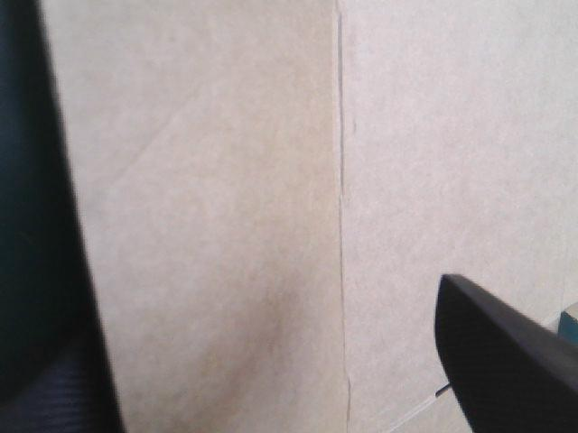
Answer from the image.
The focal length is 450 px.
Prompt: Hey, which is nearer the camera, the point at (559, 325) or the point at (79, 333)?
Response: The point at (79, 333)

Prompt: Give the depth of the point at (443, 414) relative to the camera.
Response: 24.4 cm

Prompt: What's the distance between the point at (78, 414) and the point at (443, 414)?
Response: 21.6 cm

Prompt: So which is further, the point at (426, 362) or the point at (88, 346)?
Response: The point at (426, 362)

Prompt: If you measured straight from the point at (79, 333) to the point at (439, 405) with a ruler, what would you get?
Response: 21.2 cm

Prompt: Along the viewing direction, how far away is the point at (78, 414)?
Response: 8.6 cm

Prompt: Distance of the point at (439, 405) from the lens?
Response: 24.0 cm

Prompt: How far off is the point at (559, 325) from the point at (88, 346)?
Response: 32.1 cm

